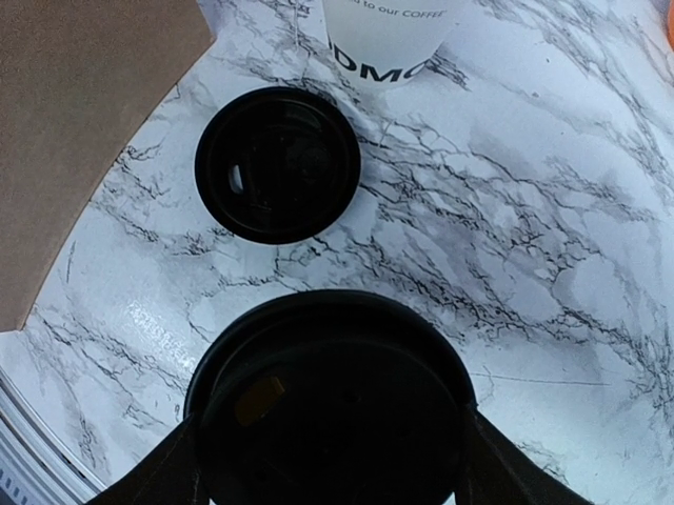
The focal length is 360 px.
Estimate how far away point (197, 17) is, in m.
0.185
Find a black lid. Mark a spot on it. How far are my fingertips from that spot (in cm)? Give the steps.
Where the fingertips would meet: at (332, 433), depth ≈ 9.4 cm
Black lid: at (279, 155), depth ≈ 20.3 cm
Ahead = object depth - fingertip depth = 20.3 - 9.4 = 10.9 cm
Right of the fingertips ≈ -2.9 cm
Down from the fingertips ≈ -10.6 cm
Distance = sqrt(ahead^2 + right^2 + down^2) = sqrt(10.9^2 + (-2.9)^2 + (-10.6)^2) = 15.5 cm
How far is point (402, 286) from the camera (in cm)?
20.7
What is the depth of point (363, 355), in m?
0.086
